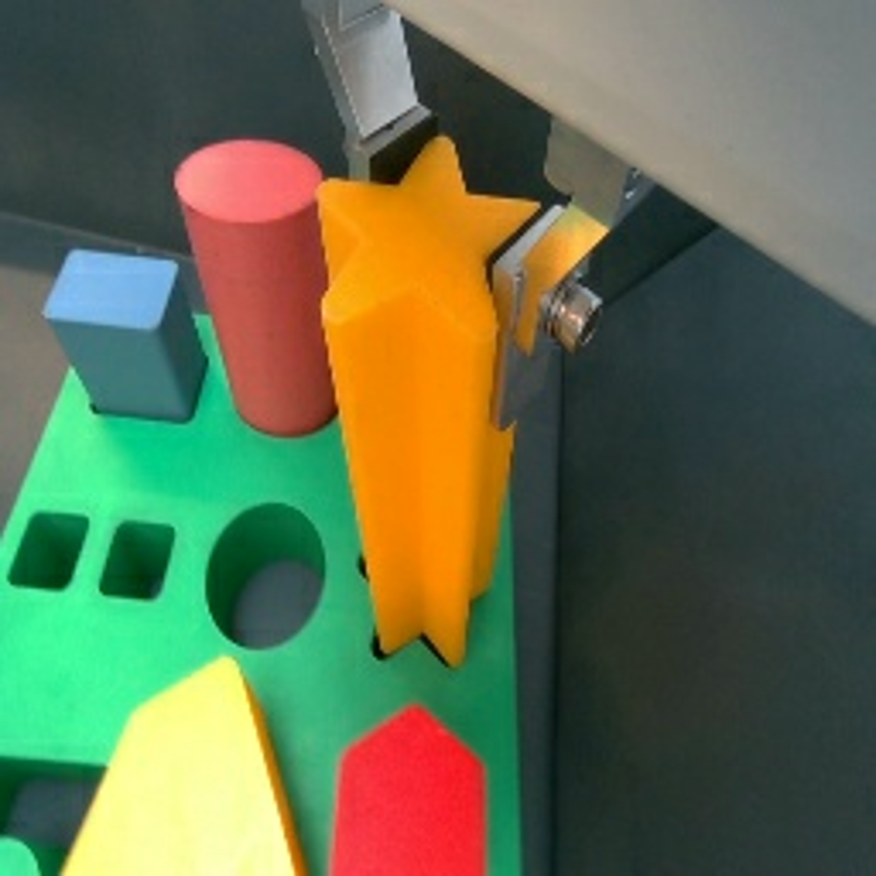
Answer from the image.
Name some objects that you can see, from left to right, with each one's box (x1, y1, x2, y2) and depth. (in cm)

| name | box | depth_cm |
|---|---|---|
| green shape sorter board | [0, 318, 520, 876] | 24.9 |
| blue rectangular block | [44, 250, 205, 421] | 22.7 |
| yellow block | [65, 657, 305, 876] | 15.8 |
| red cylinder | [175, 140, 335, 435] | 18.9 |
| yellow block | [318, 137, 537, 664] | 12.3 |
| red pentagonal block | [332, 705, 486, 876] | 16.1 |

